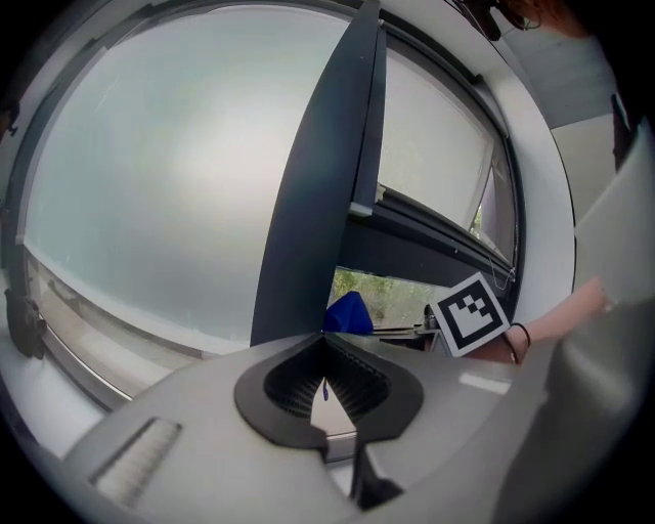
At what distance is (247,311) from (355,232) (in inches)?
8.52

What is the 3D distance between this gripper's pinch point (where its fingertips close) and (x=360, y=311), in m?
0.12

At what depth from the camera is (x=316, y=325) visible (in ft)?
0.57

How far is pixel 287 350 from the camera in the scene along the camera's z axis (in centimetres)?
7.9

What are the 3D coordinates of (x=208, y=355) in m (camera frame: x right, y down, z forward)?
(-0.228, 0.189, 0.233)

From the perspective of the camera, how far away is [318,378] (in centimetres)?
9.8

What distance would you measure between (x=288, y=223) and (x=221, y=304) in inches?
7.63

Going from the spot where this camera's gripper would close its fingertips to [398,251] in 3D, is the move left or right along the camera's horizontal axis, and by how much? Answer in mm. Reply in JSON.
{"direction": "right", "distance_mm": 114}

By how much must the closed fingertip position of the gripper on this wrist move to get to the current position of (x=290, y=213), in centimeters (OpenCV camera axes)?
(-4.3, -10.1, 4.2)

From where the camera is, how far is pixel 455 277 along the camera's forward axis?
28.9 centimetres

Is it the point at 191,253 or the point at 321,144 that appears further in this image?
the point at 191,253

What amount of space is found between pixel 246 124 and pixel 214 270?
253 millimetres

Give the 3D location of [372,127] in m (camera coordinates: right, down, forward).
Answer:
(0.073, -0.203, 0.187)

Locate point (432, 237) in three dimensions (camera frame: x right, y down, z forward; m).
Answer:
(0.186, -0.038, 0.232)

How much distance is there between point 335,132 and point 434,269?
289 millimetres

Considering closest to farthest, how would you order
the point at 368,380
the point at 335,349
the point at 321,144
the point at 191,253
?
the point at 368,380 < the point at 335,349 < the point at 321,144 < the point at 191,253

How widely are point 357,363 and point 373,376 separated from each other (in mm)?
12

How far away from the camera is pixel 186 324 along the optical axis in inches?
8.60

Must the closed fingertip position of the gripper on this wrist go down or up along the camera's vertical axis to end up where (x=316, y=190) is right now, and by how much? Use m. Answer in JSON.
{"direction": "up", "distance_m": 0.126}

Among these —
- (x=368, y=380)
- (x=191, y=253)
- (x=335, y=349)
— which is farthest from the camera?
(x=191, y=253)

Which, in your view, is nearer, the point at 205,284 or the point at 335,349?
the point at 335,349

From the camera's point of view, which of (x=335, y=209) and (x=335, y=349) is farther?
(x=335, y=209)

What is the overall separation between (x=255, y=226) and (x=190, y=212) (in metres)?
0.12

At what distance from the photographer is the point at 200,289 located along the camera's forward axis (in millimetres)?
219

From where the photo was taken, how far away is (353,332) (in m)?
0.21

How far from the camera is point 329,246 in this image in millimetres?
164

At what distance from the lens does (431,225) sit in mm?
234
